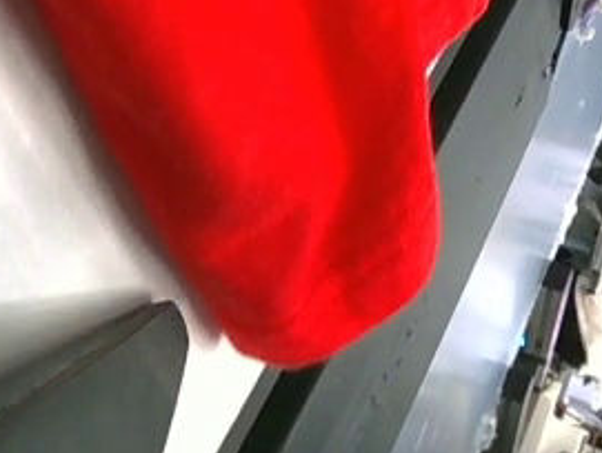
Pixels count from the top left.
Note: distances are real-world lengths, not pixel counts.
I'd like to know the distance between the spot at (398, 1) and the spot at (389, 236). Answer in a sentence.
The actual distance between the spot at (398, 1) and the spot at (389, 236) is close to 4.5cm.

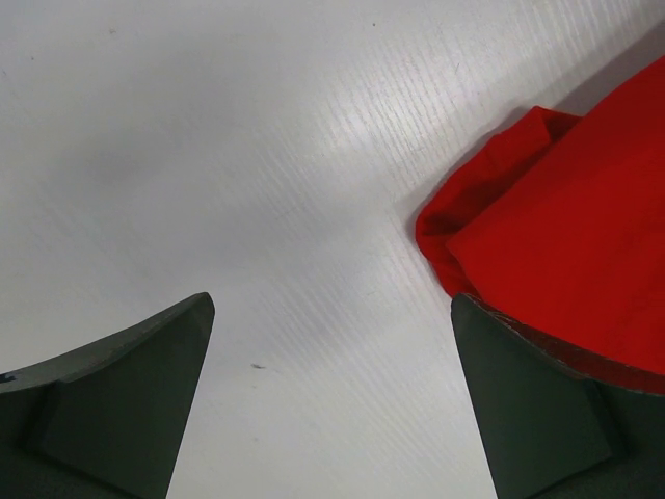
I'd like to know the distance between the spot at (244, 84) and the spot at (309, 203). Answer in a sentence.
The actual distance between the spot at (244, 84) and the spot at (309, 203) is close to 6.0cm.

